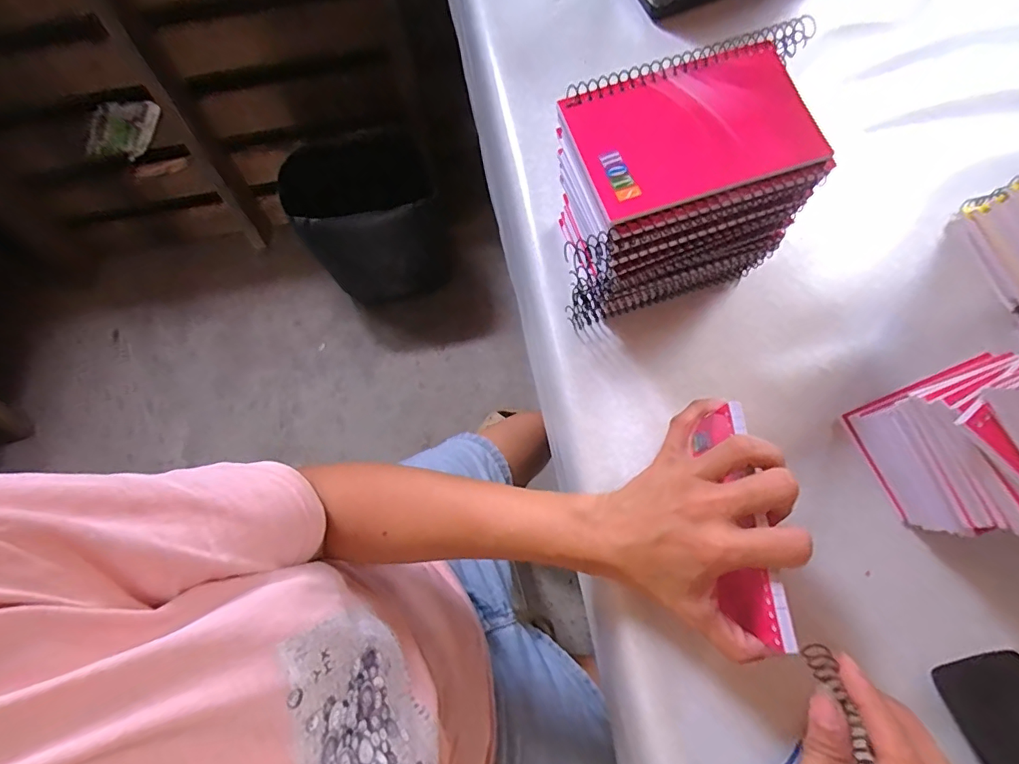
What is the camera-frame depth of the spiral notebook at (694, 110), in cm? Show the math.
Opposite edges: (563, 170), (801, 96)
Real size parallel to the image plane ≈ 13.7 cm
Apparent size = √((801 − 563)² + (170 − 96)²) = 249 px
Focal length ≈ 490 px
Depth = focal length × real size / apparent size = 490 × 13.7 / 249 = 27.0 cm
